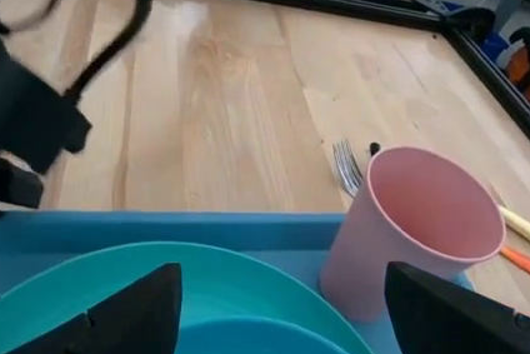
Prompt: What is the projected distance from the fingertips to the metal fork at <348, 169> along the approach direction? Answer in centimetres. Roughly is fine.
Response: The metal fork at <348, 169>: 28 cm.

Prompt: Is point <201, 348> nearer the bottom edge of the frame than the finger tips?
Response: Yes.

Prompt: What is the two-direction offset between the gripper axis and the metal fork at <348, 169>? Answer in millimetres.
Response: It's 89 mm right and 46 mm down in the gripper's frame.

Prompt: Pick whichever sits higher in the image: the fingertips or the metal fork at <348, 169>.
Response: The metal fork at <348, 169> is higher in the image.

